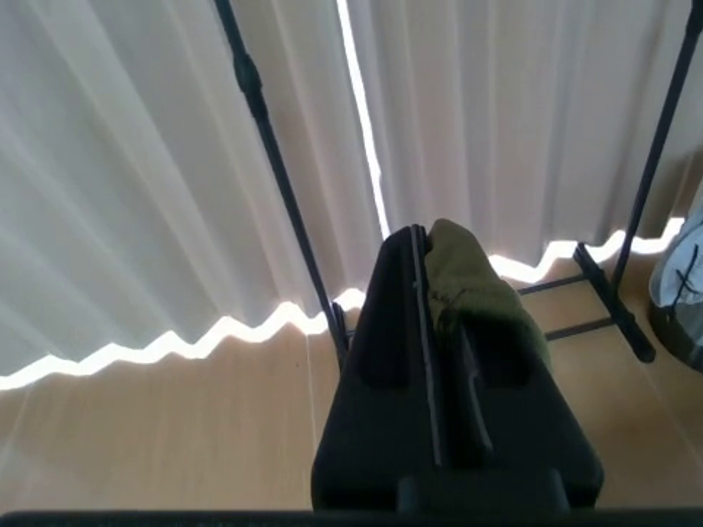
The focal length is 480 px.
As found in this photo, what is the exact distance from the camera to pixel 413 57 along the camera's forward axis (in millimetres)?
948

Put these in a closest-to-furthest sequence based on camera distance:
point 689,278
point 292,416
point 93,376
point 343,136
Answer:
point 689,278 < point 343,136 < point 292,416 < point 93,376

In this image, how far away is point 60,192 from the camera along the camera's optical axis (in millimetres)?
1054

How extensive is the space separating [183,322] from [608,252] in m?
1.257

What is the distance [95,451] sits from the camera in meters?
1.311

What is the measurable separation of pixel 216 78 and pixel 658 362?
1.190m

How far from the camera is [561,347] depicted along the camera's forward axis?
1.210 m

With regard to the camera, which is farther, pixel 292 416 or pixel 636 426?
pixel 292 416

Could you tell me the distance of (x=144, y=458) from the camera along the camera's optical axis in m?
1.267

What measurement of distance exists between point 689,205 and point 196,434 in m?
1.508

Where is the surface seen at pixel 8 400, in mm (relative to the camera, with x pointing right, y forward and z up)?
(-996, 1477, -400)

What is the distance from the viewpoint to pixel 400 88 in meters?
0.983

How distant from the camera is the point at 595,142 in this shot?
112.3cm

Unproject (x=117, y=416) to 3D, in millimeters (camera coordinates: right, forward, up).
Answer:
(-636, 1367, -420)

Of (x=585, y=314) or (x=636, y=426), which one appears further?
(x=585, y=314)

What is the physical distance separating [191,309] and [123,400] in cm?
31.4

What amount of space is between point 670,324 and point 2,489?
1.716 m

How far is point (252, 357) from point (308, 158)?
616 millimetres

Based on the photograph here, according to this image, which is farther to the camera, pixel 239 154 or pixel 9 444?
pixel 9 444

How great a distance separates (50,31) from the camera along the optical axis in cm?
85.0

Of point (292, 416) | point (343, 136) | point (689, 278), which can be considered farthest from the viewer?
point (292, 416)

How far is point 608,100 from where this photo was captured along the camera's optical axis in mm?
1041

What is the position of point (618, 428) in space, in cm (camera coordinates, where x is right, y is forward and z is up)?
(61.8, 105.4, -38.1)
